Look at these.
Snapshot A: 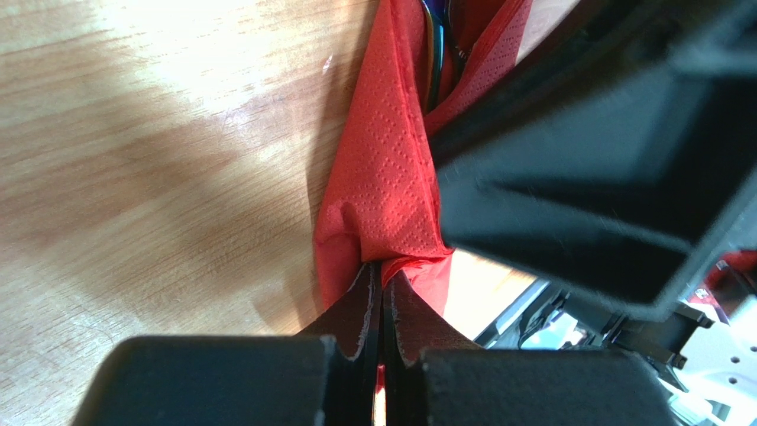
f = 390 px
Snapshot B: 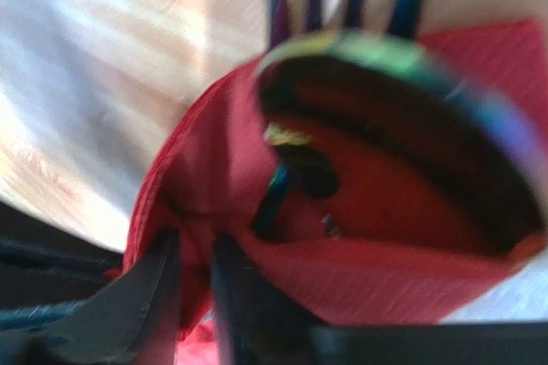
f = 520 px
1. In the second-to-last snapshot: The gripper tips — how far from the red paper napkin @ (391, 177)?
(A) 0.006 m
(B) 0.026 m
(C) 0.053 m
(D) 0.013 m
C
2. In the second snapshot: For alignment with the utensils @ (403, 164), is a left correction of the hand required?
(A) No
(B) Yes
A
